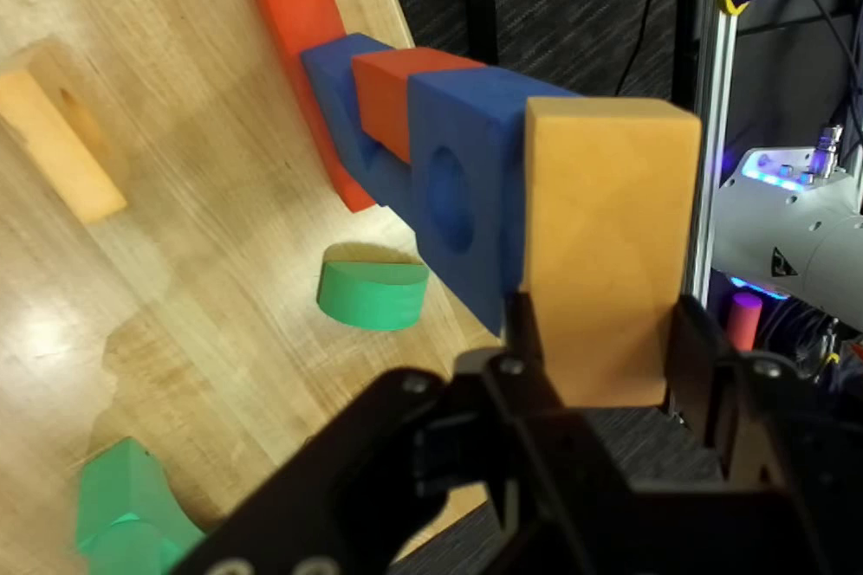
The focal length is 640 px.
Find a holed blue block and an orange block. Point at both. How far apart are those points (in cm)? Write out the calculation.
Holed blue block: pixel (469, 101), depth ≈ 19.7 cm
Orange block: pixel (384, 69), depth ≈ 26.1 cm
Difference in the image plane ≈ 4.7 cm
Depth difference = 26.1 - 19.7 = 6.4 cm
Total distance = √(difference in the image plane² + depth difference²) = √(4.7² + 6.4²) = 7.9 cm
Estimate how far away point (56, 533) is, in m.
0.459
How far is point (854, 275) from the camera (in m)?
0.649
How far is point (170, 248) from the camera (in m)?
0.417
